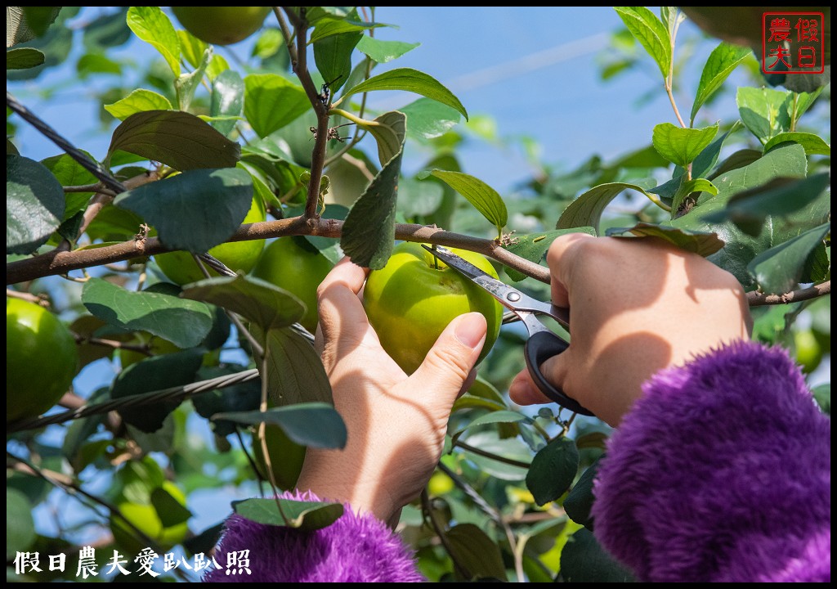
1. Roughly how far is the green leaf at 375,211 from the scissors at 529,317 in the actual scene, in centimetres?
around 12.0 cm
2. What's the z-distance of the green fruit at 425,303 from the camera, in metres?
around 0.599 m
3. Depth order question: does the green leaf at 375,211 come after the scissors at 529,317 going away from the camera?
no
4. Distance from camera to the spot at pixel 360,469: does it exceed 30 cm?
yes
